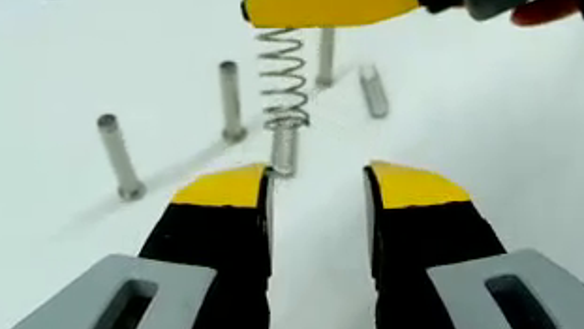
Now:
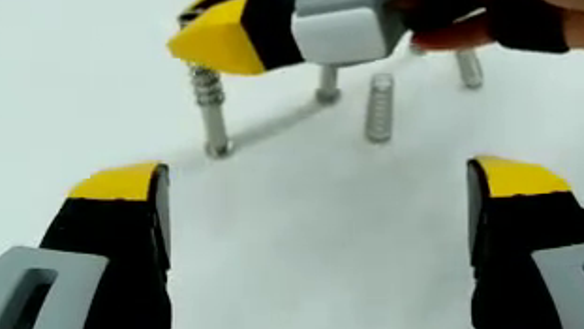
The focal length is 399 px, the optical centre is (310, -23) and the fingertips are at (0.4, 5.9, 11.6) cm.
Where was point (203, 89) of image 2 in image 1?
[109, 135]
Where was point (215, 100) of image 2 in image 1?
[120, 146]
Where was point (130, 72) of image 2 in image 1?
[50, 121]
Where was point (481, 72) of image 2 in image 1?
[387, 100]
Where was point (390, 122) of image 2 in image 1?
[295, 157]
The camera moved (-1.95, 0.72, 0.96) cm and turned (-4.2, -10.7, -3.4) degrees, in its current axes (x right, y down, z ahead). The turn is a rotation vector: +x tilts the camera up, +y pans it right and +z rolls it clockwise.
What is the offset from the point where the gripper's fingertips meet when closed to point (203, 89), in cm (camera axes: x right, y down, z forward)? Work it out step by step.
In image 1: (109, 135)
Lens distortion: too large to triangulate
Depth by eye ≈ 18.4 cm
Right of the camera ≈ -5.2 cm
Down from the camera ≈ 5.4 cm
From the fingertips = (right, down, depth) - fingertips = (-5.2, 5.4, 18.4) - (0.4, 5.9, 11.6) = (-5.6, -0.5, 6.8) cm
Between the fingers? no
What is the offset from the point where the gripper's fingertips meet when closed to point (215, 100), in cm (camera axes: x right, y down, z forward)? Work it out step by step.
In image 1: (120, 146)
Lens distortion: too large to triangulate
Depth by eye ≈ 18.9 cm
Right of the camera ≈ -4.8 cm
Down from the camera ≈ 6.2 cm
From the fingertips = (right, down, depth) - fingertips = (-4.8, 6.2, 18.9) - (0.4, 5.9, 11.6) = (-5.2, 0.3, 7.3) cm
Between the fingers? no
